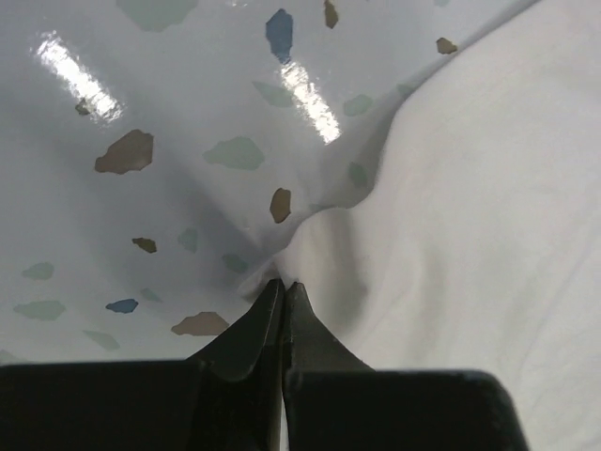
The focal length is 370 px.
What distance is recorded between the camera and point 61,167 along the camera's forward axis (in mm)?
116

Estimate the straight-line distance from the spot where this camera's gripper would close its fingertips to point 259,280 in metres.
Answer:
0.011

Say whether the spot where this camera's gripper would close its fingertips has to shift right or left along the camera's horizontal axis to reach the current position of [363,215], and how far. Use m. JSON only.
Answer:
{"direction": "right", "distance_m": 0.031}

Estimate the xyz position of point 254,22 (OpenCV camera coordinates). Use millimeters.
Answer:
(-16, -64, 113)

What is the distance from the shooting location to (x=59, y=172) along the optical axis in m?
0.116

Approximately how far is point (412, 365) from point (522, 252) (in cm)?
8.0

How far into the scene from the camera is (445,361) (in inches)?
7.74

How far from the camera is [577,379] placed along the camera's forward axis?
0.793 ft

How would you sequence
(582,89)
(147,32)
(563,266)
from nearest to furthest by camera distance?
(147,32), (582,89), (563,266)

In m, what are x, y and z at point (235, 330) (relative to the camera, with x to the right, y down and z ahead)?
(-0.018, 0.026, 0.094)

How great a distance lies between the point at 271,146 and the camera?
0.426 feet

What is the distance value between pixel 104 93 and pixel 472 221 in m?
0.152

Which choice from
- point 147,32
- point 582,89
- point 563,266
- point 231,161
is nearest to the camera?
point 147,32

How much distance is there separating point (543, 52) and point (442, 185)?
2.48 inches

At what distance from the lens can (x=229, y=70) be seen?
117 mm

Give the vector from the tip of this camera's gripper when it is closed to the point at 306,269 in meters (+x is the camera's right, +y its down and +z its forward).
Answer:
(0.008, -0.008, 0.002)

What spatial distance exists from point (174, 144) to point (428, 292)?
129mm

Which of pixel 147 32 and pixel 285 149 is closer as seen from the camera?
pixel 147 32

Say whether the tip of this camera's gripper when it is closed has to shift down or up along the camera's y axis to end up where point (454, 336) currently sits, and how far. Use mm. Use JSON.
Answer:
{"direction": "down", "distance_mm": 32}

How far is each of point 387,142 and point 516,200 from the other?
0.073m

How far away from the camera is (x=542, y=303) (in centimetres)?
20.1

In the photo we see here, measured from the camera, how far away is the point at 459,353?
7.80 inches

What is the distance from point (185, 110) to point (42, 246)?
0.068 meters

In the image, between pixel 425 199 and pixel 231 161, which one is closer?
pixel 231 161

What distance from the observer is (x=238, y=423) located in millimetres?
52

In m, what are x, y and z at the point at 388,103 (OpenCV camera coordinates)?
(0.030, -0.046, 0.134)

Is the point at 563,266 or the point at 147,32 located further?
the point at 563,266
